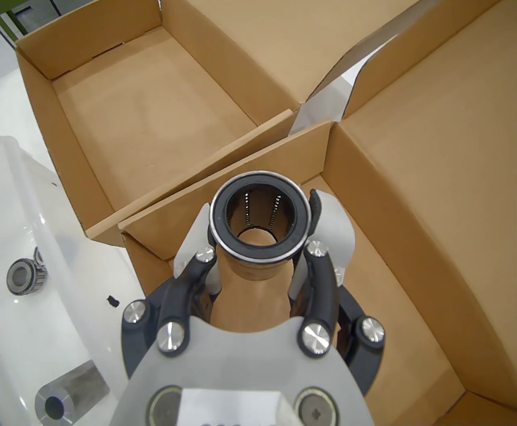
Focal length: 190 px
What is the distance between the camera and the large black-rimmed steel cylindrical bearing at (259,212)?
Answer: Maybe 12.7 cm.
the large black-rimmed steel cylindrical bearing at (259,212), width
Answer: Just about 4.9 cm.
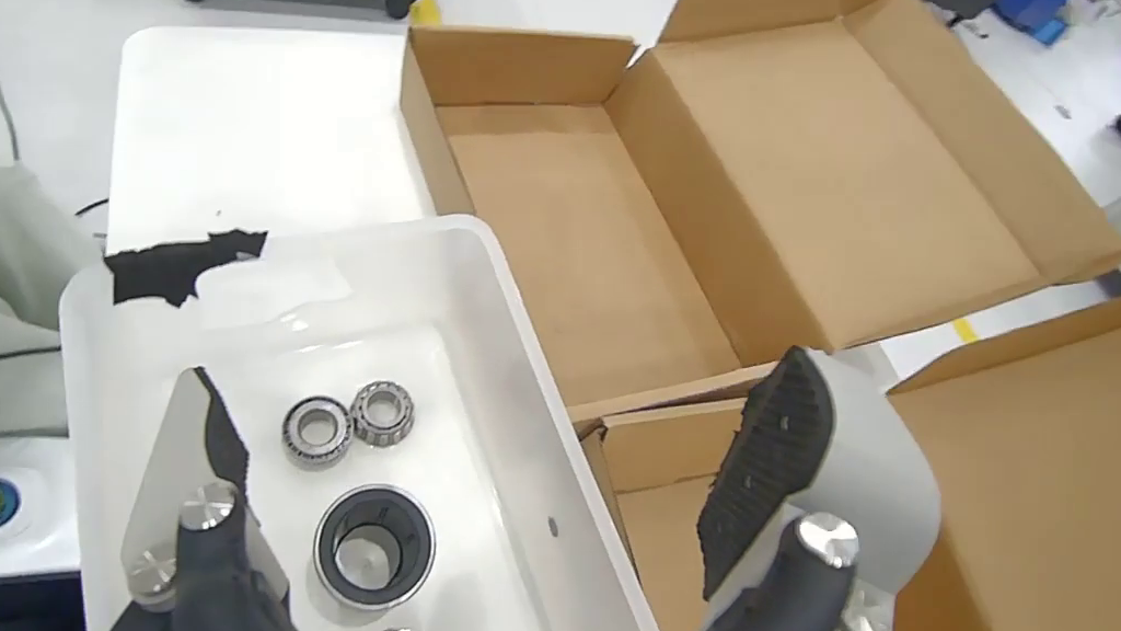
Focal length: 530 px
What is the distance between the camera and the large black-rimmed bearing at (373,549)?
Answer: Maybe 28.8 cm.
the large black-rimmed bearing at (373,549), width
Answer: Just about 5.0 cm.
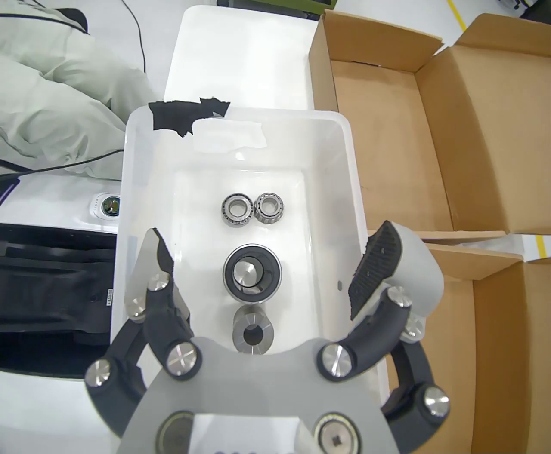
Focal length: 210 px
What is the distance between the camera and the large black-rimmed bearing at (251,273)?
Answer: Maybe 24.2 cm.
